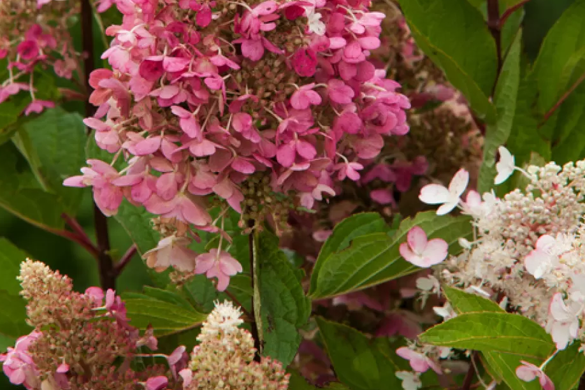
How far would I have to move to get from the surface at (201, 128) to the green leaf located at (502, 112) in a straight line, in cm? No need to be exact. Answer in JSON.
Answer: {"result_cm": 18}
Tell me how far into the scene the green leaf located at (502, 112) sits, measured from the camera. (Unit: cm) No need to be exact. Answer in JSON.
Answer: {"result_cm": 93}
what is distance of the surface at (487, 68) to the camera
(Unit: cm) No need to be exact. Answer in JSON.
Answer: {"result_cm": 96}
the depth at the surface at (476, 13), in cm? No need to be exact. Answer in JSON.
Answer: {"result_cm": 95}
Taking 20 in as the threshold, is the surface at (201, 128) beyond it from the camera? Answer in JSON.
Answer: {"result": true}
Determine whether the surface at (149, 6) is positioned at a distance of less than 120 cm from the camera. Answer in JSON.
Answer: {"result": true}
